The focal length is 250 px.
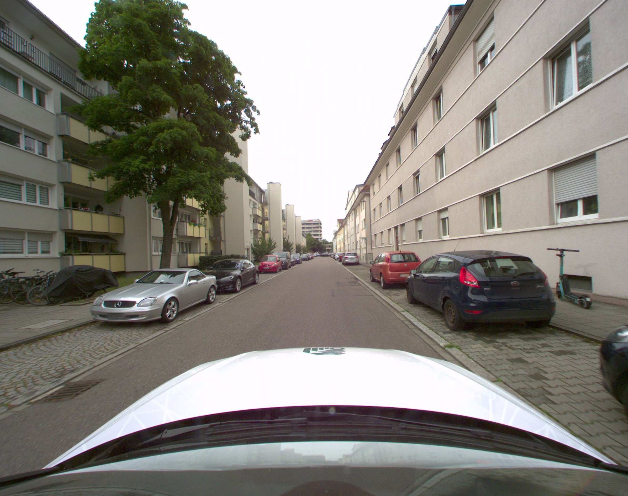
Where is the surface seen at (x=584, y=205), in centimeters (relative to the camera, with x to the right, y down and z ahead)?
(698, -107, 639)

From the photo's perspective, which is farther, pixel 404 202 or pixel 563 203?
pixel 404 202

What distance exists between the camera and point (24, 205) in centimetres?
1363

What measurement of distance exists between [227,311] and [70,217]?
14565 millimetres

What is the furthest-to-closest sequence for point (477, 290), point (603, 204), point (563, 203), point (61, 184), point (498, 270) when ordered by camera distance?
point (61, 184), point (563, 203), point (603, 204), point (498, 270), point (477, 290)

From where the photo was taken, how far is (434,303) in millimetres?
5423

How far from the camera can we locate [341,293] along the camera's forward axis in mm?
9395

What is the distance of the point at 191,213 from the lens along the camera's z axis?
2638 centimetres

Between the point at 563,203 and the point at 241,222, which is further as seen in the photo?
the point at 241,222

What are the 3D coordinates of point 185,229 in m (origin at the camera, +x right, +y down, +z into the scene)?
(-11.26, -1.58, 22.75)

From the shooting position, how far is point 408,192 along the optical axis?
1804 cm

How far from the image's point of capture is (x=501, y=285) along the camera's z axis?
4.19 meters

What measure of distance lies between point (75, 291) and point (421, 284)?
439 inches

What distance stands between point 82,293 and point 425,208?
53.9 feet

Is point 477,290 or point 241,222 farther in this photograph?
point 241,222

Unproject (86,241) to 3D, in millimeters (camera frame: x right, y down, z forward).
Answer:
(-14194, -384, 16301)

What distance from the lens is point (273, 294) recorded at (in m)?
10.0

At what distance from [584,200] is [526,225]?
1366 millimetres

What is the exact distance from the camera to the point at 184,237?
23.9 meters

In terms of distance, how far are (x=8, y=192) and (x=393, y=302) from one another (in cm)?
1931

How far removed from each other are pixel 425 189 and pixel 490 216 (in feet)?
18.4

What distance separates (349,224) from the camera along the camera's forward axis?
6005cm

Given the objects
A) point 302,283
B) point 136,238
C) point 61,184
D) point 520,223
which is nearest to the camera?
point 520,223
